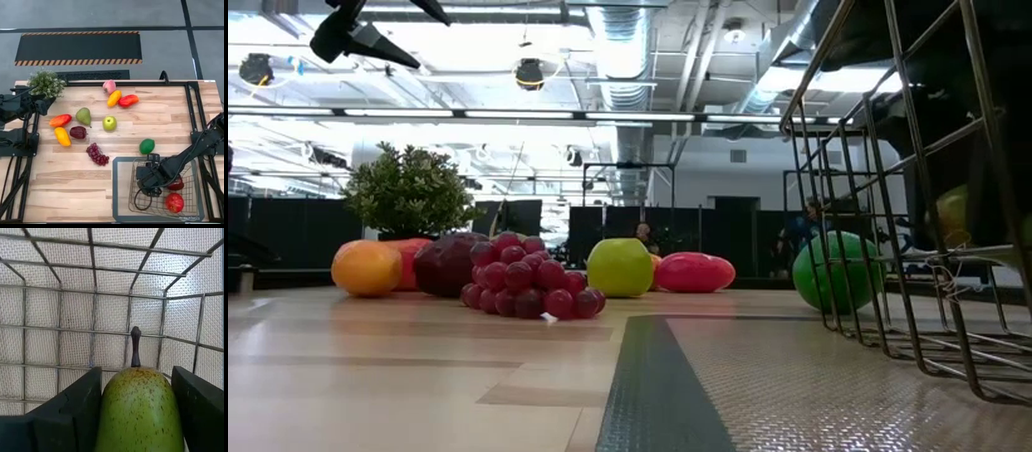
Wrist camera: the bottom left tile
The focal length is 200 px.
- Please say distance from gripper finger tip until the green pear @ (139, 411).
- Approx. 1.2 in
